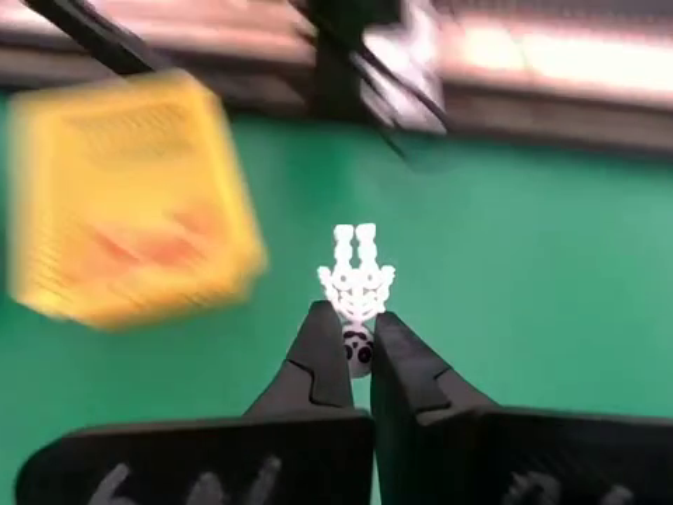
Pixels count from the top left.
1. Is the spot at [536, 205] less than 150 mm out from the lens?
no
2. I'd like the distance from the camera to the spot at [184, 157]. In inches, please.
12.8
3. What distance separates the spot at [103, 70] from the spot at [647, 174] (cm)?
45.4
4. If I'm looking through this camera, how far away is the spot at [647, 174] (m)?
0.381
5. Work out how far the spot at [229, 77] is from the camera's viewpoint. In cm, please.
37.3
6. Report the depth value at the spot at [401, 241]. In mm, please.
321
